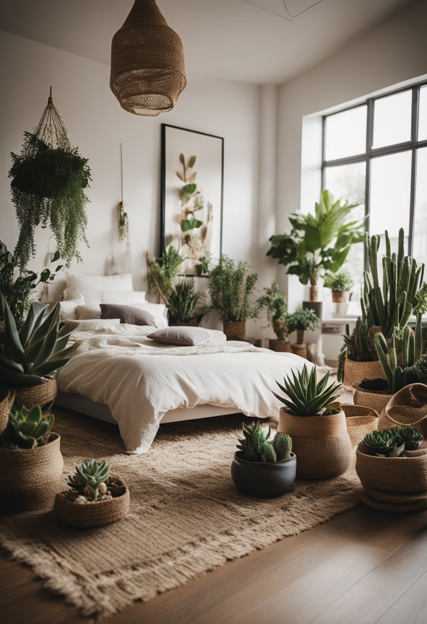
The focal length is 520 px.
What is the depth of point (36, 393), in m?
2.268
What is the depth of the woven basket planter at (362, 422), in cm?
323.8
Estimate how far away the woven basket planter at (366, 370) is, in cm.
468.8
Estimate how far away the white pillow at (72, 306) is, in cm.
523.4
